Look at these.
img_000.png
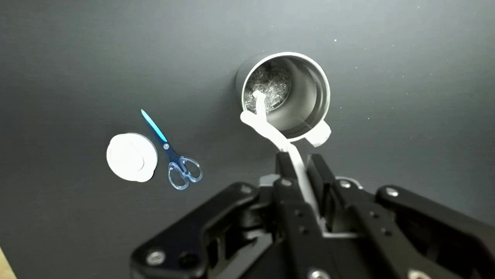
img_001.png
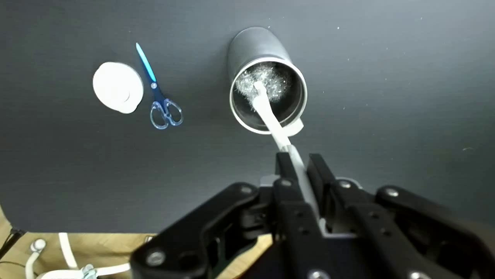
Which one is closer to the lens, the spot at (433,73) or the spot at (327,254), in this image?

the spot at (327,254)

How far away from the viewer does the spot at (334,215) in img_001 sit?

13 cm

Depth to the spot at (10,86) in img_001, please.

52 cm

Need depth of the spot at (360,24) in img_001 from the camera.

49 cm

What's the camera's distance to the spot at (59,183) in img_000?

52 cm

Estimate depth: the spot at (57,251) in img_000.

56 cm

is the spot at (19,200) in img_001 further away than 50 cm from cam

yes

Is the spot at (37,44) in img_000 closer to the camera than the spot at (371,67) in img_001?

yes

